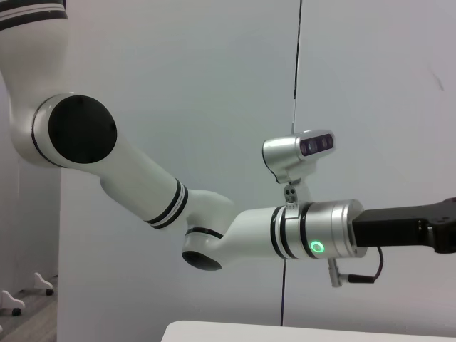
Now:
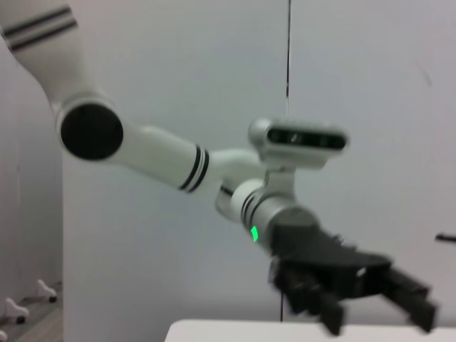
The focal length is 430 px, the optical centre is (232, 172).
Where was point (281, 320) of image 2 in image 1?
[281, 324]
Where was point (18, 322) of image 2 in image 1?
[13, 314]
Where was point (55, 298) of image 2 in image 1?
[51, 292]
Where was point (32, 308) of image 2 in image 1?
[28, 300]
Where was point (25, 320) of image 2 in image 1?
[21, 313]
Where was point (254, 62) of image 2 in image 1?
[261, 62]
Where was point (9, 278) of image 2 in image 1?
[6, 269]
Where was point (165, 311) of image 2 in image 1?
[162, 313]
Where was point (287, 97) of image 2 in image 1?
[294, 99]
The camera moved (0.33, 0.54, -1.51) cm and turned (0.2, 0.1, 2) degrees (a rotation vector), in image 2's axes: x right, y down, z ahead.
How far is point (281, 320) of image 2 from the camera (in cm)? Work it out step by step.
Match in image 1: (281, 324)
Lens distortion: small
Corrected for the turn = (281, 324) rotated by (-0.2, -0.1, -2) degrees = (286, 324)
Shift in x = 286 - 281 = 5 px, too small to triangulate
Estimated depth ≈ 79.2 cm
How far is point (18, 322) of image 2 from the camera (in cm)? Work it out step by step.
Match in image 1: (13, 314)
Lens distortion: small
Corrected for the turn = (13, 314) rotated by (-0.2, -0.1, -2) degrees = (17, 323)
Shift in x = 17 - 18 = -1 px, too small to triangulate
Estimated depth ≈ 302.2 cm
